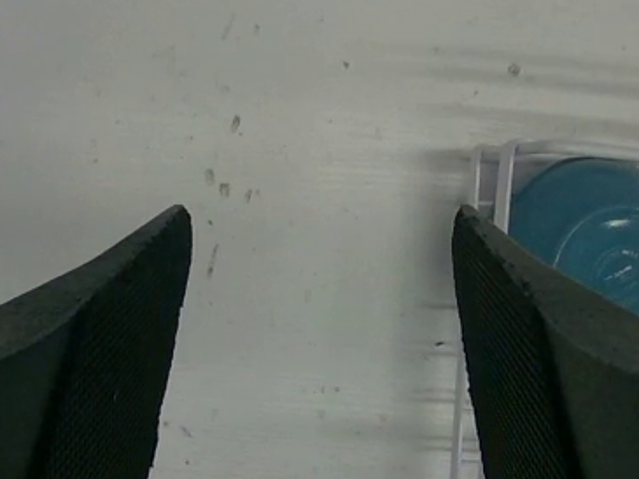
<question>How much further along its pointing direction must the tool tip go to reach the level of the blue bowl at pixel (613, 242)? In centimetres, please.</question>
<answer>8.9</answer>
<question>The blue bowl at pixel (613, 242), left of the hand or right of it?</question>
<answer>right</answer>
